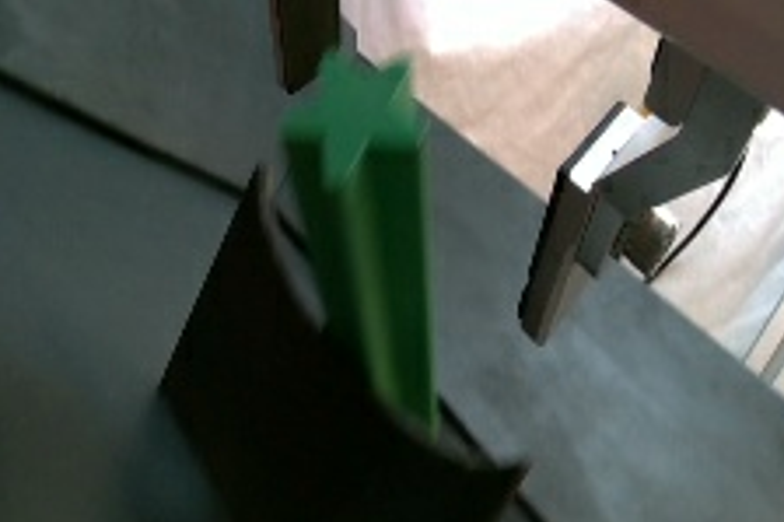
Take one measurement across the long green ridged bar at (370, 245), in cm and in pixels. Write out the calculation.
True size ≈ 2.8 cm
Opposite edges: (313, 248), (425, 243)
Size in pixels = √((425 - 313)² + (248 - 243)²) = 112 px
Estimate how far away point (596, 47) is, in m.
0.590
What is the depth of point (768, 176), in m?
0.507
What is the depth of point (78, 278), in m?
0.225
